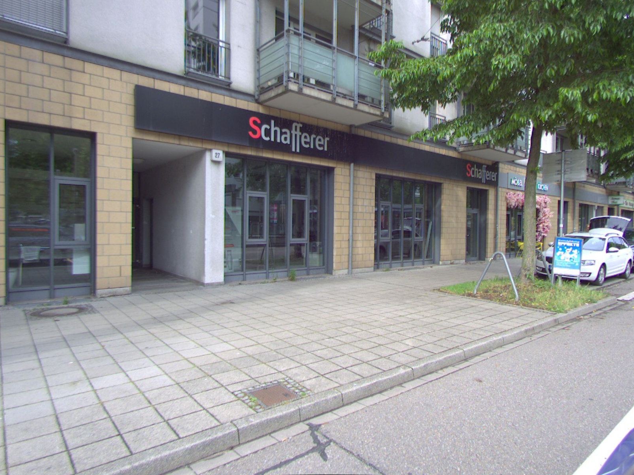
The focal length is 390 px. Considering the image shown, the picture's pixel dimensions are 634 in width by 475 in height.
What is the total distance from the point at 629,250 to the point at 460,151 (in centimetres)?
639

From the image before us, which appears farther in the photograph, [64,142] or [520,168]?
[520,168]

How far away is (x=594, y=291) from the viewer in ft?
29.5

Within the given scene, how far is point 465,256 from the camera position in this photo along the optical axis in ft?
50.4

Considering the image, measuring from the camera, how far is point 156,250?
1156 cm

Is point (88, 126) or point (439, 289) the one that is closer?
point (88, 126)

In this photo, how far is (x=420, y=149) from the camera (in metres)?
13.0

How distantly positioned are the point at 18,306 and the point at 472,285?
30.0ft

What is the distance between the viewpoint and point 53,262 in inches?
349

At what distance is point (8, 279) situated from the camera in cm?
704

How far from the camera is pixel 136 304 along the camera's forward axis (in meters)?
6.97

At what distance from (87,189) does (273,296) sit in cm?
404

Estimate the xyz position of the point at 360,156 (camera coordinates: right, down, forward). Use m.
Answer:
(1.26, -2.26, 11.27)

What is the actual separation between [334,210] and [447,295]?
4.22 metres

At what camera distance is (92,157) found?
25.1ft

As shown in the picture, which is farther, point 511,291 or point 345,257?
point 345,257

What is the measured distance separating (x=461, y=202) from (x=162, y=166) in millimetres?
10706

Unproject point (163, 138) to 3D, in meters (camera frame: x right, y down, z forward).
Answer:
(-3.14, -1.95, 8.13)

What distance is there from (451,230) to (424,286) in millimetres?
6078

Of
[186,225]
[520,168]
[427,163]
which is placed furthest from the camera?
[520,168]

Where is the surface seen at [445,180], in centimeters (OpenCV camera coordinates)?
(475, -203, 1437)

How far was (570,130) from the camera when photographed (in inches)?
430

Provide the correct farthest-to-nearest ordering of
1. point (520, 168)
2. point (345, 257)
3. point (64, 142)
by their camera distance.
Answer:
point (520, 168) > point (345, 257) > point (64, 142)
